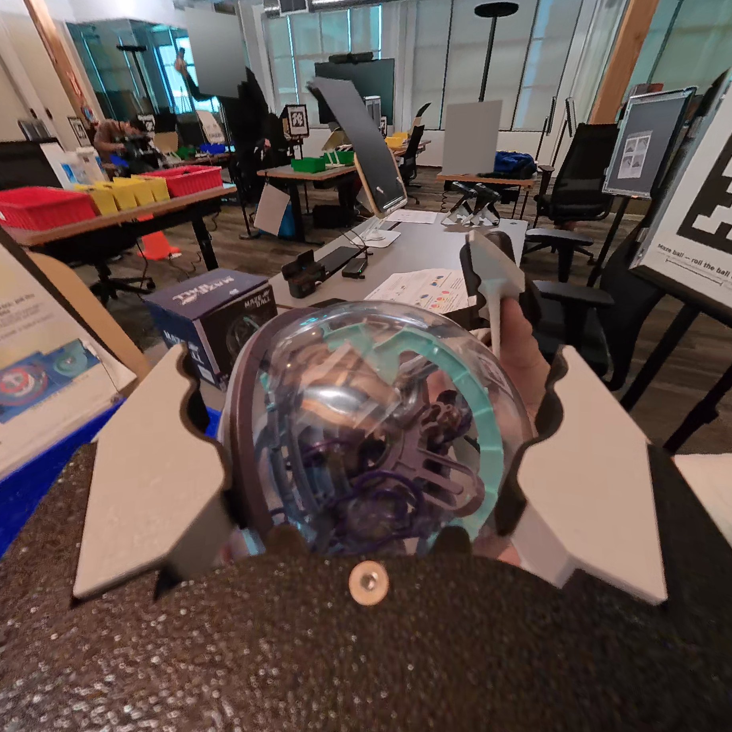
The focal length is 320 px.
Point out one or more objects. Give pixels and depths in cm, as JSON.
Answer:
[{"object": "marker sign", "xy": [712, 196], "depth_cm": 48.8}, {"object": "instruction sheet", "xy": [39, 353], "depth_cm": 43.3}, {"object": "maze ball", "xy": [361, 427], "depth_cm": 11.8}, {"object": "blue bin", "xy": [31, 489], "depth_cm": 40.5}, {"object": "grey table", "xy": [402, 254], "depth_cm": 123.6}]

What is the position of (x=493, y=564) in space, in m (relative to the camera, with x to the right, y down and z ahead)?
(0.021, 0.032, 0.052)

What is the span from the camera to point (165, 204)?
5.736 ft

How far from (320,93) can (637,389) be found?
1.246 metres

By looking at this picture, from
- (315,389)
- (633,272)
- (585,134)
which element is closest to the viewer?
(315,389)

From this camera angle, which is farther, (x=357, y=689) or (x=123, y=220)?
(x=123, y=220)

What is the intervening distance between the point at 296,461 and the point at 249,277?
0.613 meters

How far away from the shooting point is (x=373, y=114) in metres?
2.014

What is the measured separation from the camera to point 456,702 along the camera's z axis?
0.129ft

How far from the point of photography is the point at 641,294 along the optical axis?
2.920ft

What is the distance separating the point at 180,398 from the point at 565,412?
10.9 centimetres

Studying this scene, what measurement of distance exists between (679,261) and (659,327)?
2.097 metres

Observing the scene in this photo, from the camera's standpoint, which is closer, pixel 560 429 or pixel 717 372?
pixel 560 429

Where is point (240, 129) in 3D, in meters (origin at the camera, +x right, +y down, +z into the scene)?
(-1.283, -2.429, 3.288)

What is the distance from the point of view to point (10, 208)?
1.319 m

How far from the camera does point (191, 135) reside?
4617 millimetres

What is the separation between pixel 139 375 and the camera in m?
0.514

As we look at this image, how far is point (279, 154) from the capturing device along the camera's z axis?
3603 mm
